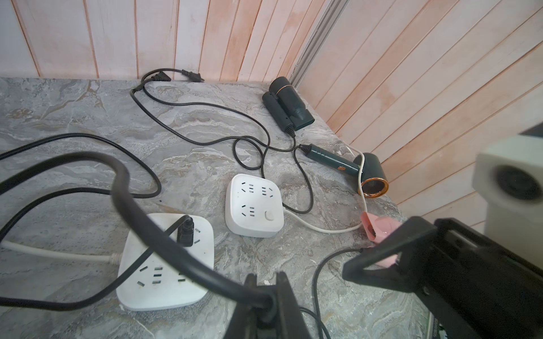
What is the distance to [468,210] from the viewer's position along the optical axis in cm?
54.6

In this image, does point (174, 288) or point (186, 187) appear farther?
point (186, 187)

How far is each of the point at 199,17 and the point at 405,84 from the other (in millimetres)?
579

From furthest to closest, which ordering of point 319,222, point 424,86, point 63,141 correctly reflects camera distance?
point 424,86 → point 319,222 → point 63,141

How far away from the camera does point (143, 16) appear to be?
34.6cm

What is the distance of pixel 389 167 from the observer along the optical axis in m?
0.647

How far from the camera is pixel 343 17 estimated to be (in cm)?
61.1

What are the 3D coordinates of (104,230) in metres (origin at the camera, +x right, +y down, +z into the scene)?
(-0.195, 0.064, 0.228)

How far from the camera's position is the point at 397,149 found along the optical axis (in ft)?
2.032

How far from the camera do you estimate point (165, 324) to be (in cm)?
20.8

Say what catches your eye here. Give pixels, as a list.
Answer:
- black cord (176, 252)

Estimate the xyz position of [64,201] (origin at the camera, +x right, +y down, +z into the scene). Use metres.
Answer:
(-0.239, 0.031, 0.225)

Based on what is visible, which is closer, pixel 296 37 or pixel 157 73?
pixel 157 73

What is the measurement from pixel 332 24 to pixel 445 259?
720 millimetres

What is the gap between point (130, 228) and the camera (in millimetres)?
54

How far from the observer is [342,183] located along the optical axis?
520mm

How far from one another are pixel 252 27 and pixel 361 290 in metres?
0.621

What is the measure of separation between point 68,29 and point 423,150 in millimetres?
848
